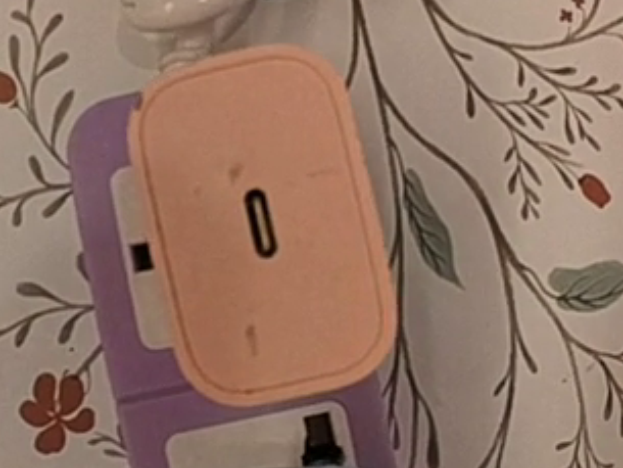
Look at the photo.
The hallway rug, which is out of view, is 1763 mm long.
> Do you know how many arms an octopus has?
Eight arms
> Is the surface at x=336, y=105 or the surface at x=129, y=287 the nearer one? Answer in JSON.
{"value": "surface at x=336, y=105"}
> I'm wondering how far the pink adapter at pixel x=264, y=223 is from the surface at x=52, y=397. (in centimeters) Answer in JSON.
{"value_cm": 9.3}
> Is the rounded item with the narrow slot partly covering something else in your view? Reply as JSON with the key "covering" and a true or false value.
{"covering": true}
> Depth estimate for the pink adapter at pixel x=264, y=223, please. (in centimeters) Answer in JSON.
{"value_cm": 8.2}
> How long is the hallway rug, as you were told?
1763 mm
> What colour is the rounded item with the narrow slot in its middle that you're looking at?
It is a peachy pink.
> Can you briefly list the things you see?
Rounded slab with a slot, flat holder with cutouts, shiny object, floral-patterned surface
